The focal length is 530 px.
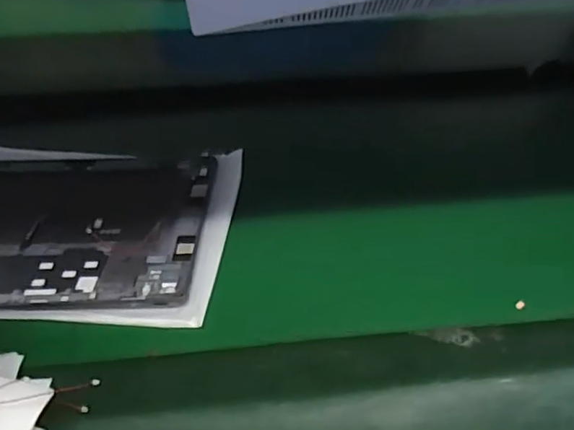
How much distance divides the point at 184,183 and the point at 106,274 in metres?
0.11

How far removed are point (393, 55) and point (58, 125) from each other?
1.774 ft

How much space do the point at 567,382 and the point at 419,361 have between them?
0.319ft

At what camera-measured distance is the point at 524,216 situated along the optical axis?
0.49 metres

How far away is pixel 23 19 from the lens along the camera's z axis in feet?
3.93

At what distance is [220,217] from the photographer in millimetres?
460

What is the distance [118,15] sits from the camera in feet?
4.25

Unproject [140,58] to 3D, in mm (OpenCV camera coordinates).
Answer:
(-285, -309, 1112)

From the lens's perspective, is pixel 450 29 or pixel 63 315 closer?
pixel 63 315

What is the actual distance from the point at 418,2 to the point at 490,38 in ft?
1.65

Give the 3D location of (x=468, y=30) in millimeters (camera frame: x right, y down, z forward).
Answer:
(319, -324, 908)

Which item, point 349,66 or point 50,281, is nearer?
point 50,281

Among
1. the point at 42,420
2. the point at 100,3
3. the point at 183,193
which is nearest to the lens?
the point at 42,420

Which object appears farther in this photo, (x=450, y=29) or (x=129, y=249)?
(x=450, y=29)

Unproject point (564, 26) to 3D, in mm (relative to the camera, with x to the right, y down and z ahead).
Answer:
(487, -332, 886)

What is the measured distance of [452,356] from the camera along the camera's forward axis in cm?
33.7

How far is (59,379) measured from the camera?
1.106 feet

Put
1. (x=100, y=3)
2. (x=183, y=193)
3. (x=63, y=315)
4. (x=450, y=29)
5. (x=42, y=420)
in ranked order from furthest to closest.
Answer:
(x=100, y=3) → (x=450, y=29) → (x=183, y=193) → (x=63, y=315) → (x=42, y=420)

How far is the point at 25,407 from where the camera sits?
12.21 inches

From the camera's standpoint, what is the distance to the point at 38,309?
0.41 meters

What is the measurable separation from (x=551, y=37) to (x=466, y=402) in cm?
80.9

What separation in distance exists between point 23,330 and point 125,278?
76 mm

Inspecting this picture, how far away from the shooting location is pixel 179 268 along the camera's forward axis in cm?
42.7
